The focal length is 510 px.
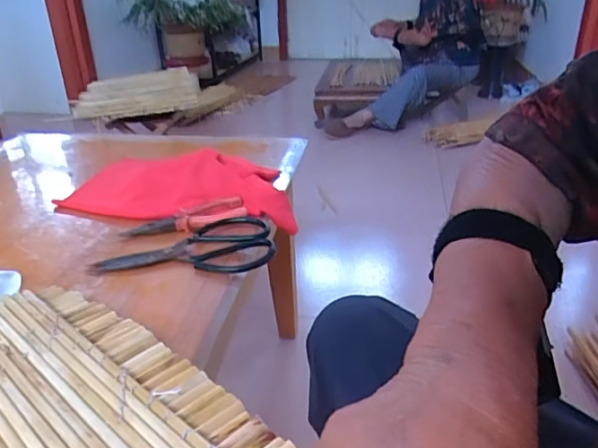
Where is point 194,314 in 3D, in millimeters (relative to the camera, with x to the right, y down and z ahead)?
(-99, 85, 478)

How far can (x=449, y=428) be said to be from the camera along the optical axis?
0.194m

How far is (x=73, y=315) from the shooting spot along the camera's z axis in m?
0.443

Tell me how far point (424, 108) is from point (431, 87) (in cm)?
15.8

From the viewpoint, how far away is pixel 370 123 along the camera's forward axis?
6.481 ft

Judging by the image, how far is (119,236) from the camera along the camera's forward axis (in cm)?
60.6

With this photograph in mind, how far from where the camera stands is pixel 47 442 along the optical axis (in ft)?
1.025

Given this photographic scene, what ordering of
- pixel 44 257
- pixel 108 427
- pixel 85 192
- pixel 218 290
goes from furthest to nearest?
1. pixel 85 192
2. pixel 44 257
3. pixel 218 290
4. pixel 108 427

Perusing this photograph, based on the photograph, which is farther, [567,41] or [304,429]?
[567,41]

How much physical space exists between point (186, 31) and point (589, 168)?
2.102 meters

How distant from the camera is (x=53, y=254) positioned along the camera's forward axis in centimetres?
57.5

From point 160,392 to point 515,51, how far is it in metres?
2.295

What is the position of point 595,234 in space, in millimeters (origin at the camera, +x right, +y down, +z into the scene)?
(186, 6, 319)

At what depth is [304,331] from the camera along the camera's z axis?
109.5cm

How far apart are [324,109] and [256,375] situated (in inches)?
53.54

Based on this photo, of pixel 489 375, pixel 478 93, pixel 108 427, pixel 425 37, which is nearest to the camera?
pixel 489 375

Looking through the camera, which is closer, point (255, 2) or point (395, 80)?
point (395, 80)

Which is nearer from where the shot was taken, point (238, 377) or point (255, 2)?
point (238, 377)

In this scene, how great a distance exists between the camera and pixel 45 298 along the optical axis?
1.550 feet

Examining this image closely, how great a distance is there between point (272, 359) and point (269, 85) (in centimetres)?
193.3

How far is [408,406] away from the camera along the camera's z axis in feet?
0.677

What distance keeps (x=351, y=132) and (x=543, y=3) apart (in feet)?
3.289

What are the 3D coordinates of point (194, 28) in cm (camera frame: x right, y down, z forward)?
(-43.8, -81.7, 210.6)
